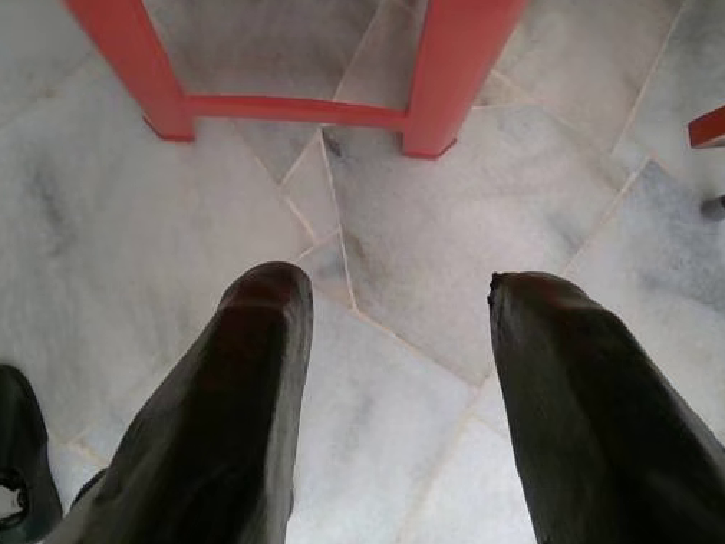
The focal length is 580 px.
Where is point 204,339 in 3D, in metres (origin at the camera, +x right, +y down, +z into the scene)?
(-0.020, 0.008, 0.073)

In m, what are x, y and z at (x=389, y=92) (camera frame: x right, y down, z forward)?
(0.031, -0.201, 0.647)

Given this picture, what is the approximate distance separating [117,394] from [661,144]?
2.220 ft

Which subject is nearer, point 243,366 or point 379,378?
point 243,366

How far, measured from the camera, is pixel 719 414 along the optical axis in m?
0.687

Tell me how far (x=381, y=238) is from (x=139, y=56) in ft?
1.072

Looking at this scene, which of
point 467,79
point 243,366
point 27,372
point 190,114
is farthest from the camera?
point 27,372

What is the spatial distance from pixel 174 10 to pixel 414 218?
0.352m

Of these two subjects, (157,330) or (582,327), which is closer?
(582,327)

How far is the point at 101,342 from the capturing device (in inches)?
25.06

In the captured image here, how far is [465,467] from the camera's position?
66.1 cm

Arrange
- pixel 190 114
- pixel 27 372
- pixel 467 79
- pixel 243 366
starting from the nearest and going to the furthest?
1. pixel 243 366
2. pixel 467 79
3. pixel 190 114
4. pixel 27 372

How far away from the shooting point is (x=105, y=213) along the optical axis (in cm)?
63.4

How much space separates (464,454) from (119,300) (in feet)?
1.372

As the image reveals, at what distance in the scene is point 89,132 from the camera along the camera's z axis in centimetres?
63.1

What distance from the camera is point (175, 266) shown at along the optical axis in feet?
2.097

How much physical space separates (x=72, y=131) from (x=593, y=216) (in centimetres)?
59.2

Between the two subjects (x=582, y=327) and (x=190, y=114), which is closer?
(x=582, y=327)

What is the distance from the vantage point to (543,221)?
2.185 feet

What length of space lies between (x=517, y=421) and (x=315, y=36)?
2.055 feet

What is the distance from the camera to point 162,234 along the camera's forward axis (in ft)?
2.092

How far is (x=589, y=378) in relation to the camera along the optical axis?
68mm

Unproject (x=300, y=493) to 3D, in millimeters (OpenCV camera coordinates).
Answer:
(-68, 244, 651)
